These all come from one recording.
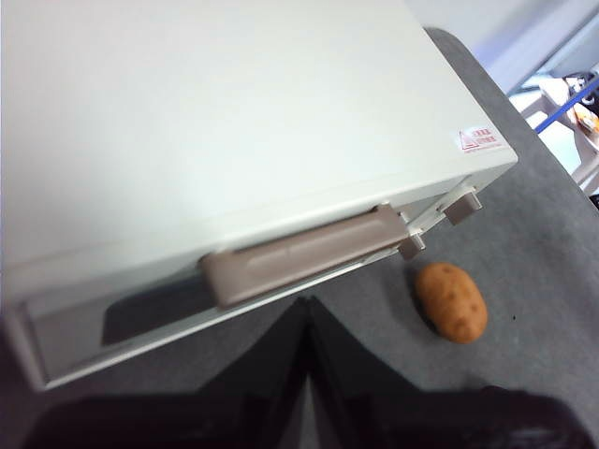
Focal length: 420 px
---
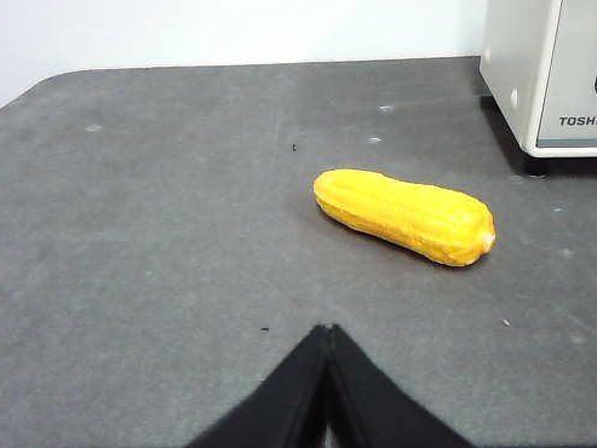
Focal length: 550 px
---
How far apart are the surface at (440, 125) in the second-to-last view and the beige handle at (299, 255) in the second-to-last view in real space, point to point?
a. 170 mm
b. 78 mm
a

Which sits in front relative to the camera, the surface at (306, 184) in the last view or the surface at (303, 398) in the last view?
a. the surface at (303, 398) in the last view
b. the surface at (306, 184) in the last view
a

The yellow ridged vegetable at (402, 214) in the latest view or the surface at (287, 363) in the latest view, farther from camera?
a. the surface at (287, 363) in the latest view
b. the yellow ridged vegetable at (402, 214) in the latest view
b

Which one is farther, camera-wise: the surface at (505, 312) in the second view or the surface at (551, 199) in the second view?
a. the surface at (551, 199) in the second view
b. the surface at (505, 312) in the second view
a

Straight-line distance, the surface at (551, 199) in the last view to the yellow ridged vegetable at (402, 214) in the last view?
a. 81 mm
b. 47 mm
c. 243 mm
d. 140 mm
d

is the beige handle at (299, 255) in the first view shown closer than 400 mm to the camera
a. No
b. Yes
b

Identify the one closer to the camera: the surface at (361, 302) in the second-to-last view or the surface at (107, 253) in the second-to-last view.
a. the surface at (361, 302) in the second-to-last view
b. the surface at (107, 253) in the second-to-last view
b

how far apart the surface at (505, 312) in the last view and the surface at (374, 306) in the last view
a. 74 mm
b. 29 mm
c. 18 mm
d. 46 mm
a

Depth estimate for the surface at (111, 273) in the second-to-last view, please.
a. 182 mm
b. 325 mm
a

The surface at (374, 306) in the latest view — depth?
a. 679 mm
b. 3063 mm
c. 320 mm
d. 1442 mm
c

